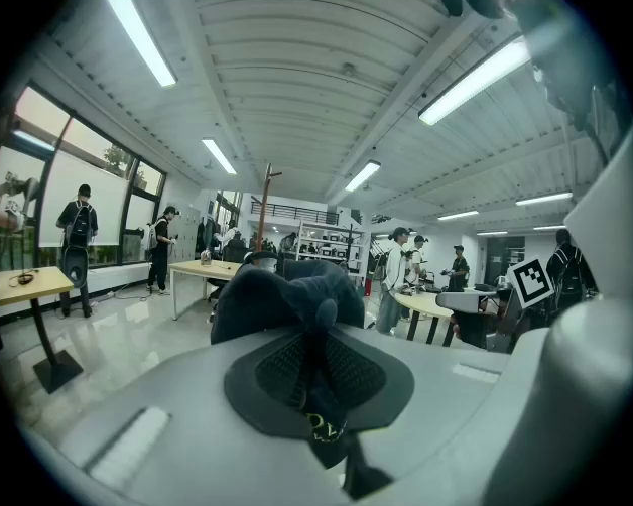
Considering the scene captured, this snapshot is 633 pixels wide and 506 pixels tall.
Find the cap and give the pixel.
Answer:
(294, 295)

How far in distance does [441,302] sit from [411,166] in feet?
10.076

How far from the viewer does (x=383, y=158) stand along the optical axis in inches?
89.63

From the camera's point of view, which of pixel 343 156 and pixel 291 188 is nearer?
pixel 343 156

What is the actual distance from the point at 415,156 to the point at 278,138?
2.262 metres

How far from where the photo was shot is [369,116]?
4.748ft

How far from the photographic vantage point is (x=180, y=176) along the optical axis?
279.8 cm

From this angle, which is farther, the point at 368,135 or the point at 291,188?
the point at 291,188

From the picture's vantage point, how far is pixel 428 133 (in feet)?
4.741

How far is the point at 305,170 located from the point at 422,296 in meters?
3.175

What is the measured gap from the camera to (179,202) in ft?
8.794

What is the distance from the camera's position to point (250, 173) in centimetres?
303.3

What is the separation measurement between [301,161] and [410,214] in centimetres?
408.4

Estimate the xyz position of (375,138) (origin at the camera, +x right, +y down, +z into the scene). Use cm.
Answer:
(84.1, -161.5, 177.5)

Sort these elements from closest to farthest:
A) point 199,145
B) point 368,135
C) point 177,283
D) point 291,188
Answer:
point 368,135 → point 199,145 → point 177,283 → point 291,188

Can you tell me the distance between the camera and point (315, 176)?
3347 millimetres

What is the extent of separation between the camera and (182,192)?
304.1 cm

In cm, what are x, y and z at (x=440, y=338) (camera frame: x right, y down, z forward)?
(197.6, 135.9, 185.6)
